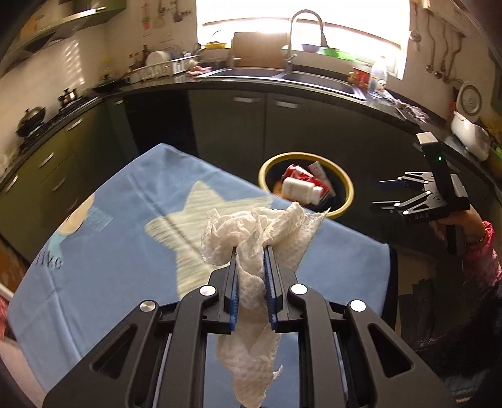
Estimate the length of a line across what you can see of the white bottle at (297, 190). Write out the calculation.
Real size ≈ 8.7 cm
Opposite edges: (281, 186), (321, 196)
Apparent size = √((321 − 281)² + (196 − 186)²) = 41 px
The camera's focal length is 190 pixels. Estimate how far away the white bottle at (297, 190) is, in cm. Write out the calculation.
Distance from the camera = focal length × real size / apparent size = 190 × 8.7 / 41 = 40.3 cm
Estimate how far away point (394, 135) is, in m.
0.556
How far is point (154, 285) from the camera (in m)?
0.225
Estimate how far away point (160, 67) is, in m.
0.937
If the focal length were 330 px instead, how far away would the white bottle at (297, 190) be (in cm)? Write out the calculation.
Distance from the camera = focal length × real size / apparent size = 330 × 8.7 / 41 = 70.0 cm
